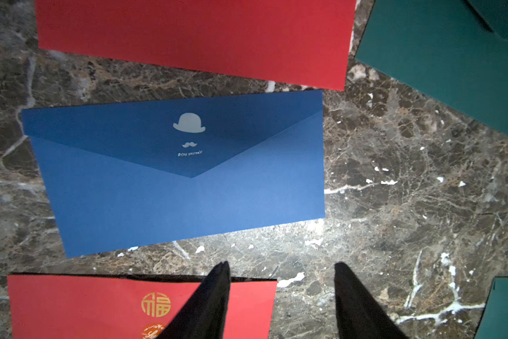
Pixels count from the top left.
Lining the jaws up with the blue envelope at 183,178 requires a translation of 3.0 inches to the left and 0.0 inches up.
